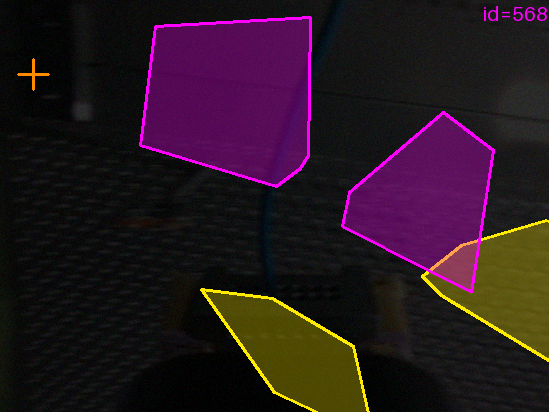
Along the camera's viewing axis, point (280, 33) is 42.8cm out.
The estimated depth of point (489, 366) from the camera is 49.0cm.
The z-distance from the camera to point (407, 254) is 47.0cm.
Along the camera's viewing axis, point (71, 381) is 54.2cm out.
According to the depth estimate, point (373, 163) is 45.0cm from the camera.
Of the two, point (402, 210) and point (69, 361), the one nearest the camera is point (402, 210).
